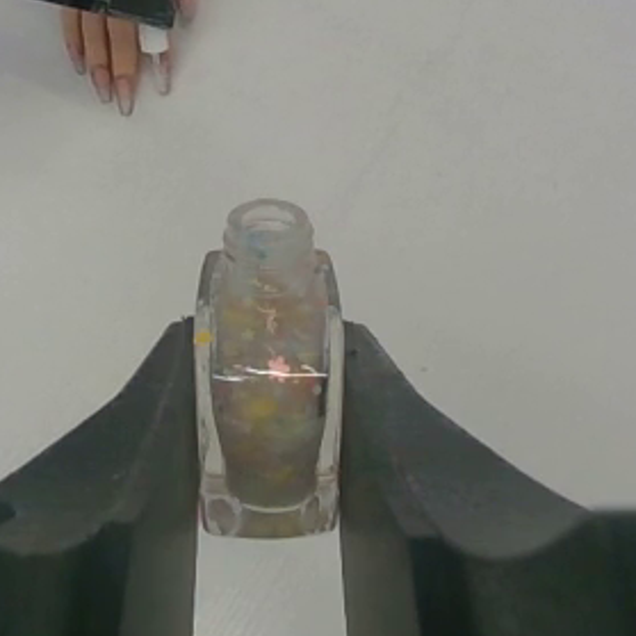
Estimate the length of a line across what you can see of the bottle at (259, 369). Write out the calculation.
True span ≈ 1.9 cm
Endpoints: (197, 369), (340, 369)
Apparent span = 340 − 197 = 143 px
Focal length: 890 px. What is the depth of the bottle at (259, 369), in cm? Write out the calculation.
Distance = focal length × true span ÷ apparent span = 890 × 1.9 ÷ 143 = 11.8 cm
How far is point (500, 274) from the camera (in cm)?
47.4
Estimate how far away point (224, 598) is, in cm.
39.5
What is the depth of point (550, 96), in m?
0.534
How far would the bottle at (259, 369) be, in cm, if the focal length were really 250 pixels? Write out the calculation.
Distance = focal length × true span ÷ apparent span = 250 × 1.9 ÷ 143 = 3.3 cm
